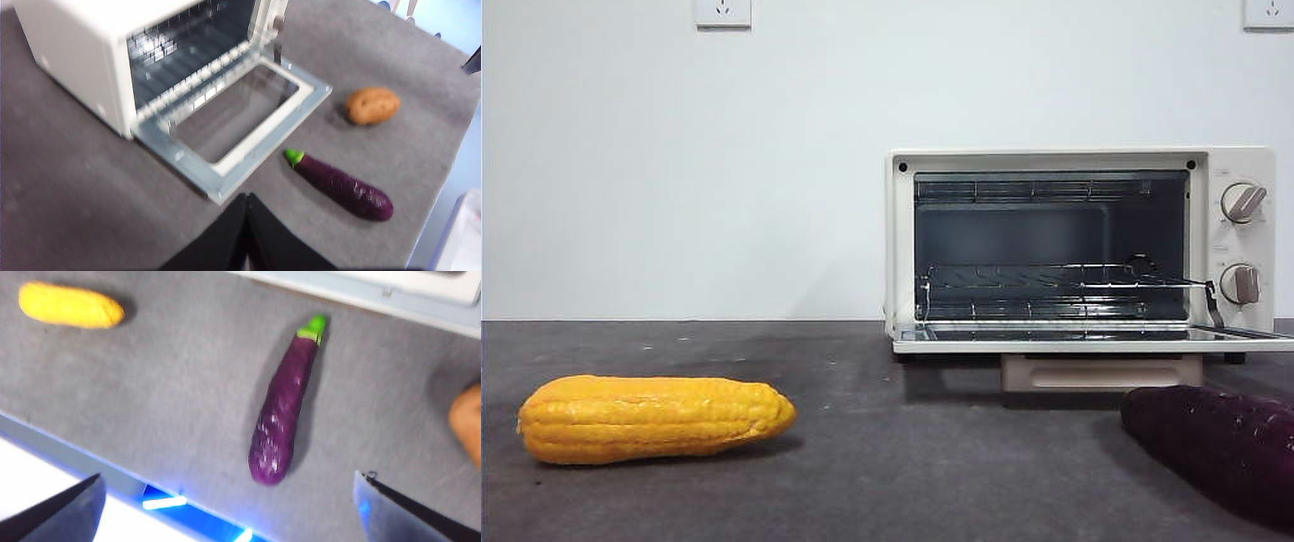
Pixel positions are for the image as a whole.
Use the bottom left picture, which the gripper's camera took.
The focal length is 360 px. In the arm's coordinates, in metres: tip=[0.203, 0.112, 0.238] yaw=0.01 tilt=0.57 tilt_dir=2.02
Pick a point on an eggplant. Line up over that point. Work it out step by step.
Eggplant: at (286, 407)
Spot straight below the gripper: (294, 472)
Error right in the picture ≈ -0.003 m
Error up in the picture ≈ 0.059 m
Picture right, in the arm's axes = (cos(yaw), sin(yaw)) = (cos(0.01), sin(0.01)) = (1.000, 0.010)
Picture up, in the arm's axes = (-sin(yaw), cos(yaw)) = (-0.010, 1.000)
Move = error right × picture right + error up × picture up = -0.003 × (1.000, 0.010) + 0.059 × (-0.010, 1.000) = (-0.004, 0.059) m
Goal = tip + move = (0.203, 0.112) + (-0.004, 0.059) = (0.199, 0.171) m
Distance to move = √((-0.004)² + 0.059²) = 0.059 m
Lined up before moving (within 0.02 m)? 0.059 ≥ 0.02, so no
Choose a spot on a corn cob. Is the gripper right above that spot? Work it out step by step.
Corn cob: at (70, 304)
Spot straight below the gripper: (294, 472)
Error right in the picture ≈ -0.235 m
Error up in the picture ≈ 0.176 m
Picture right, in the arm's axes = (cos(yaw), sin(yaw)) = (cos(0.01), sin(0.01)) = (1.000, 0.010)
Picture up, in the arm's axes = (-sin(yaw), cos(yaw)) = (-0.010, 1.000)
Move = error right × picture right + error up × picture up = -0.235 × (1.000, 0.010) + 0.176 × (-0.010, 1.000) = (-0.237, 0.174) m
Goal = tip + move = (0.203, 0.112) + (-0.237, 0.174) = (-0.034, 0.286) m
Distance to move = √((-0.237)² + 0.174²) = 0.294 m
Lined up (within 0.02 m)? 0.294 ≥ 0.02, so no
